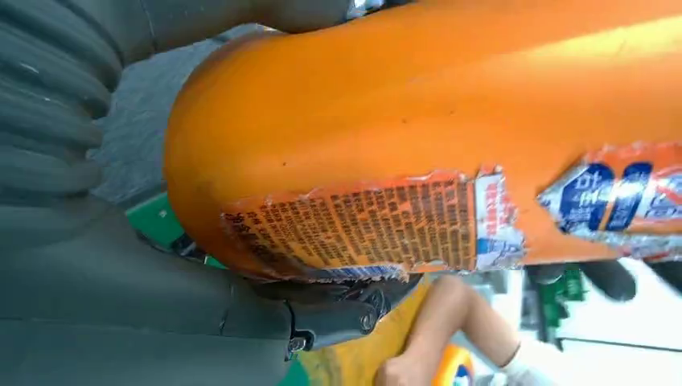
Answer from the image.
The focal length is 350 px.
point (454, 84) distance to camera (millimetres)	75
